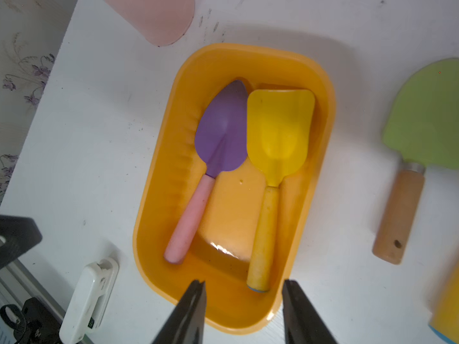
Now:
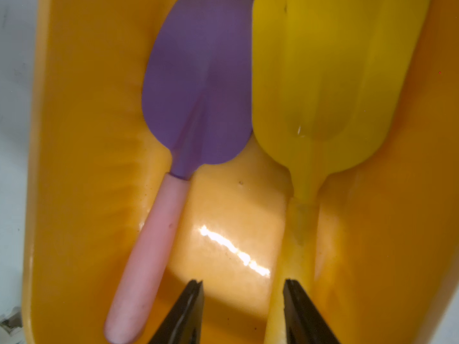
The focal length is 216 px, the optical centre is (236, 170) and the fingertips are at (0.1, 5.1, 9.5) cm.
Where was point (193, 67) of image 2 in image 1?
[220, 123]
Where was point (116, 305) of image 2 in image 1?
[172, 240]
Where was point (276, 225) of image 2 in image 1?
[258, 202]
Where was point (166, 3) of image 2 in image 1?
[209, 97]
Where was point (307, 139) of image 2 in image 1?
[273, 159]
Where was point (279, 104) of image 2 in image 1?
[260, 142]
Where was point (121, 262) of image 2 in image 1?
[174, 222]
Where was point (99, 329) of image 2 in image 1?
[162, 253]
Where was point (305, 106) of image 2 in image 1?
[271, 143]
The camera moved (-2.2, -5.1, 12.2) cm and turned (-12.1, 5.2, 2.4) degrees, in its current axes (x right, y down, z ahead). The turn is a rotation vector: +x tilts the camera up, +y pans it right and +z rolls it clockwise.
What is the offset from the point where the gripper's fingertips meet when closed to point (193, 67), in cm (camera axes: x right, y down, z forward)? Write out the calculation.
Match in image 1: (220, 123)
Lens distortion: small
Corrected for the turn = (220, 123) rotated by (12.1, -5.2, -2.4) degrees = (195, 72)
Shift in y = 72 − 67 = 5 px, too small to triangulate
Estimated depth ≈ 12.7 cm
Right of the camera ≈ -2.6 cm
Down from the camera ≈ -5.6 cm
Offset = (right, down, depth) − fingertips = (-2.6, -5.6, 12.7) − (0.1, 5.1, 9.5) = (-2.7, -10.7, 3.2) cm
Between the fingers? no
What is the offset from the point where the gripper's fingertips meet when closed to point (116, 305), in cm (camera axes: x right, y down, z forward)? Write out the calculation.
Match in image 1: (172, 240)
Lens distortion: small
Corrected for the turn = (172, 240) rotated by (12.1, -5.2, -2.4) degrees = (156, 196)
Shift in y = 196 − 305 = -109 px
Pixels from centre = 196 − 170 = 26 px
Depth = (focal length × move down − pixels from centre × move ahead) ÷ shift = (216 × (-5.1) − 26 × 12.2) ÷ (-109) = (-1101.6 − 317.2) ÷ (-109) = -1418.8 ÷ (-109) = 13.0 cm
Right of the camera ≈ -7.3 cm
Down from the camera ≈ 7.6 cm
Offset = (right, down, depth) − fingertips = (-7.3, 7.6, 13.0) − (0.1, 5.1, 9.5) = (-7.4, 2.5, 3.5) cm
Between the fingers? no
